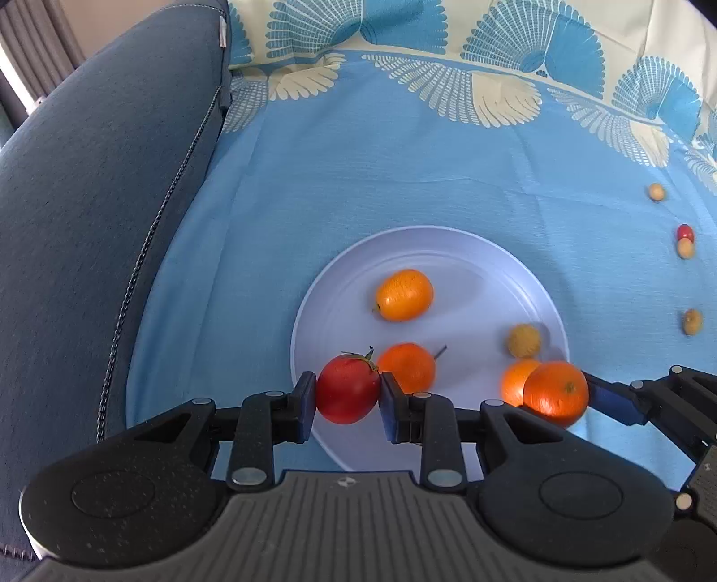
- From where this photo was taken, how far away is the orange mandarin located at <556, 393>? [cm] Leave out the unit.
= 14
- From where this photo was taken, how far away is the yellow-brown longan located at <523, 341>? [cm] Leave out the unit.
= 21
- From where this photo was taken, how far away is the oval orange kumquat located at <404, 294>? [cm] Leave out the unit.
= 22
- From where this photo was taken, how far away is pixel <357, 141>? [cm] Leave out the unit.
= 32
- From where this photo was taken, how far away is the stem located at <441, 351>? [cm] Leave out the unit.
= 22
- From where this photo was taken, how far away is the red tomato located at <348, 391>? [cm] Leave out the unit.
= 13
